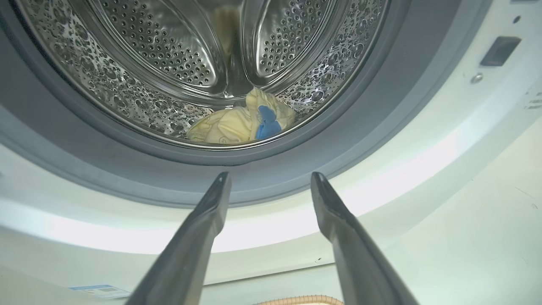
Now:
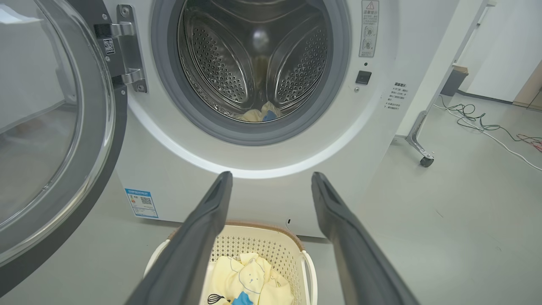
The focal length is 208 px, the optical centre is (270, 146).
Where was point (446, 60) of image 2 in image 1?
out of view
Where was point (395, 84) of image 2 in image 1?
out of view
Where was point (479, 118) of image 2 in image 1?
hidden
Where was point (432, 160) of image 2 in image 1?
hidden
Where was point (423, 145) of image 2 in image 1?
hidden
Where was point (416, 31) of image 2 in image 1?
out of view
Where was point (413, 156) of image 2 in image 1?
hidden
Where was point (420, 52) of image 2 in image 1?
out of view
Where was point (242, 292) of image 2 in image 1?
out of view
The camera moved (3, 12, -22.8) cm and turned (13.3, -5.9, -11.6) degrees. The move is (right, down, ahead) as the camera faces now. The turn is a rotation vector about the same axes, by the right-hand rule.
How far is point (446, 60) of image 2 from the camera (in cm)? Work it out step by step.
In image 1: out of view, so can't triangulate
Estimated depth ~ 97.2 cm
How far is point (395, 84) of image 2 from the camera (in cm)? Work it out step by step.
In image 1: out of view, so can't triangulate
Estimated depth ~ 34.5 cm
